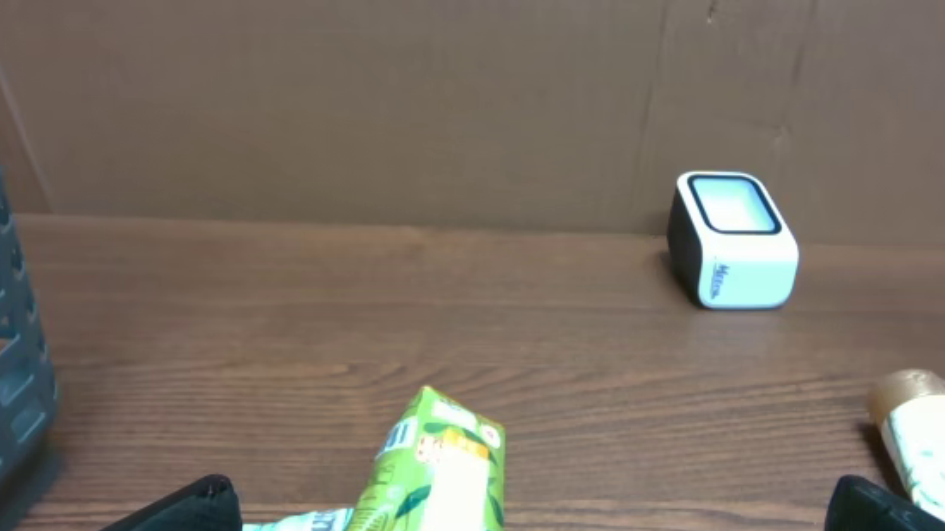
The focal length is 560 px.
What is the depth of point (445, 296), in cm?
49.1
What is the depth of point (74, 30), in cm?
52.6
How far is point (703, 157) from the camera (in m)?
0.60
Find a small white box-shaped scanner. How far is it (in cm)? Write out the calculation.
Position in the image: (729, 234)
Endpoints: (669, 240), (794, 240)
Size in pixels = 794 - 669 = 125 px
Real size ≈ 10.9 cm
Distance = focal length × real size / size in pixels = 560 × 10.9 / 125 = 48.8 cm
